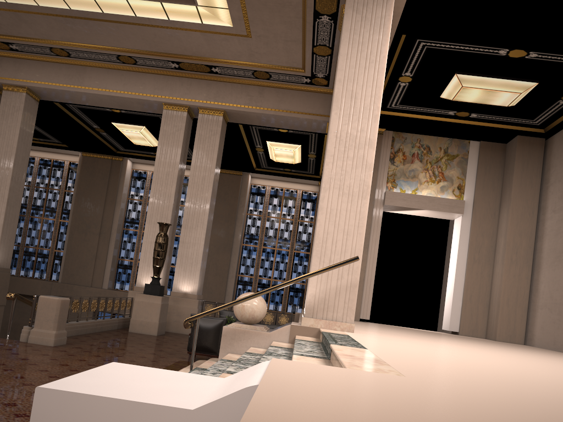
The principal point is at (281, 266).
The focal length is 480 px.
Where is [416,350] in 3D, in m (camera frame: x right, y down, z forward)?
(1.38, 0.86, 4.95)

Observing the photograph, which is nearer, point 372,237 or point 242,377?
point 242,377

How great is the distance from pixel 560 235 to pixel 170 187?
10.1m

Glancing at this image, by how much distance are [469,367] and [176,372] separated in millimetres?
2371

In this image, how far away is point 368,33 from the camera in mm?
7076

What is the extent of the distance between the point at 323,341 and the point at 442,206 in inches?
343

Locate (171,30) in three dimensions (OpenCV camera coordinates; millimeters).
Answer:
(-2632, -5667, 11622)

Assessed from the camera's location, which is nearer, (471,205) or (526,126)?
(526,126)

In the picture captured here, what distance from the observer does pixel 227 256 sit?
66.3 feet

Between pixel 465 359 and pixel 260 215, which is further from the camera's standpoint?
pixel 260 215

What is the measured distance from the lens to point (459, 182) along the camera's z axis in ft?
43.9

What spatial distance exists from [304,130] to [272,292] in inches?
322

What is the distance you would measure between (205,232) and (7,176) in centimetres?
594

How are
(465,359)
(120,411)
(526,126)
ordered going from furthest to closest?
(526,126) > (465,359) > (120,411)

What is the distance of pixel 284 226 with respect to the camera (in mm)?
20851

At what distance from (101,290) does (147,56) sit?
34.1ft

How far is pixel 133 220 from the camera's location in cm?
2114

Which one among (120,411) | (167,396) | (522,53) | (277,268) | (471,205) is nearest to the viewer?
(120,411)

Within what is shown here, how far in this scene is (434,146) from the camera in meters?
13.5

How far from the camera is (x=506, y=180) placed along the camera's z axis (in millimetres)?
13022

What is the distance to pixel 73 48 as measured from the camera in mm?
13092

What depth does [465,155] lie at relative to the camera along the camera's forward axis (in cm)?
1342

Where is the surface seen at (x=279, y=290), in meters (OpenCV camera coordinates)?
(-0.11, 1.04, 20.66)
